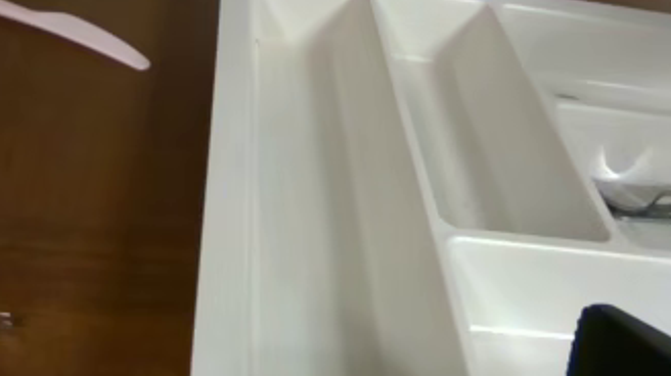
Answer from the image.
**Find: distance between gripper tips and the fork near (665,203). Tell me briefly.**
Right now, the fork near (665,203) is 36cm from the gripper tips.

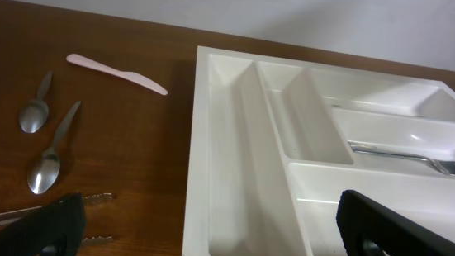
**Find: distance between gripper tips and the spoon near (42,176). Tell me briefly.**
Right now, the spoon near (42,176) is 22cm from the gripper tips.

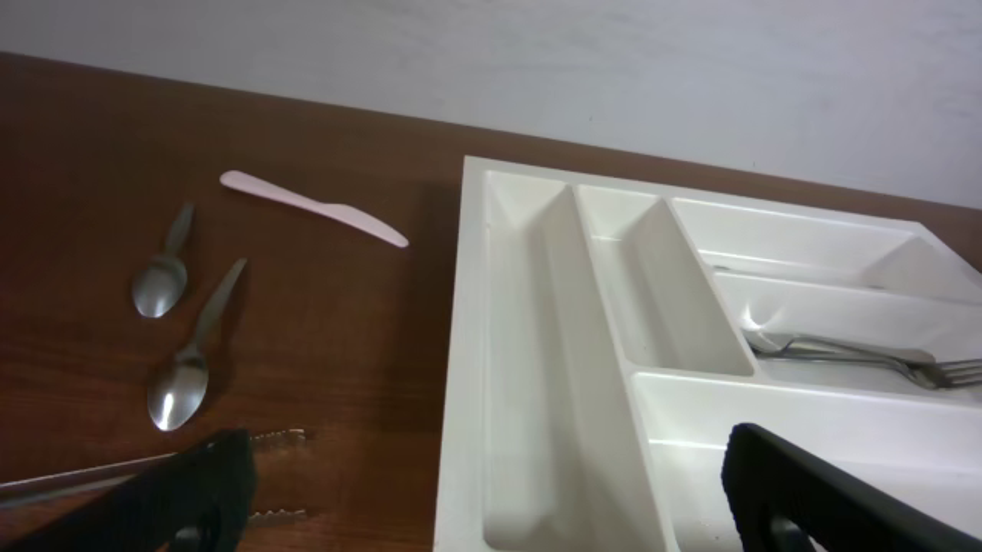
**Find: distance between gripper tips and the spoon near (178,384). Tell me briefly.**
Right now, the spoon near (178,384) is 23cm from the gripper tips.

